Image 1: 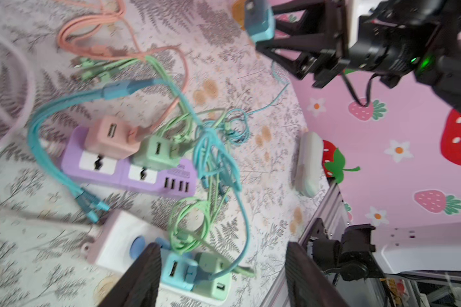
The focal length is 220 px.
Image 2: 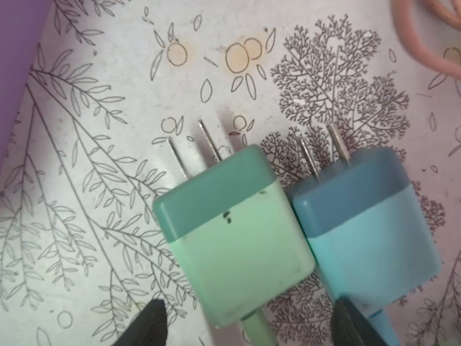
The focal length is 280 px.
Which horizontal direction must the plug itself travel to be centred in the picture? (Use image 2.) left
